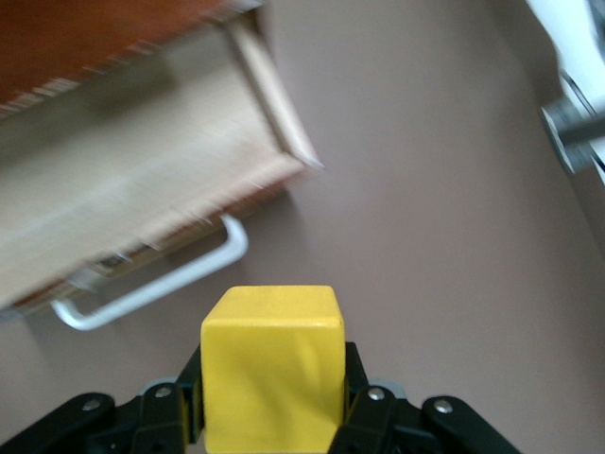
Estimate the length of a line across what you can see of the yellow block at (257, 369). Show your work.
Physical span ≈ 5.0 cm
Edge pixels: (202, 370), (344, 368)
Apparent span = √((344 - 202)² + (370 - 368)²) = 142 px
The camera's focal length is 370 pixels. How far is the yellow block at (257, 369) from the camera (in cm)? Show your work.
Depth = focal length × physical span / apparent span = 370 × 5.0 / 142 = 13.0 cm
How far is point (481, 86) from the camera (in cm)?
47.2
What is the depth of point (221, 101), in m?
0.33
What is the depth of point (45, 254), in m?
0.32
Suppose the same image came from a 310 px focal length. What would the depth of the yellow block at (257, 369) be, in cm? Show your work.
Depth = focal length × physical span / apparent span = 310 × 5.0 / 142 = 10.9 cm
